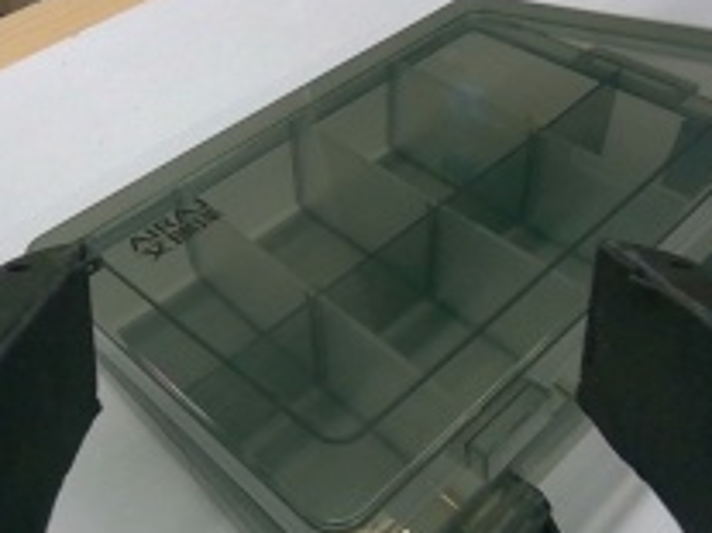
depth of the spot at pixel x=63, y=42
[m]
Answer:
Estimated at 0.368 m.
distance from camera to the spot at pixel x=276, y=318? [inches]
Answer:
Its depth is about 7.6 in.
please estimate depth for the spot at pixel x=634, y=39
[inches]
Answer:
Roughly 10.4 in.
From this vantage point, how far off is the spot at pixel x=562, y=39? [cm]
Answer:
The spot at pixel x=562, y=39 sits about 27.8 cm away.
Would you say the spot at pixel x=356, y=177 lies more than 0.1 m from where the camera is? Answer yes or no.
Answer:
Yes.
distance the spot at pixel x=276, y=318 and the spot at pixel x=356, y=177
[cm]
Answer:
Close to 6.5 cm.
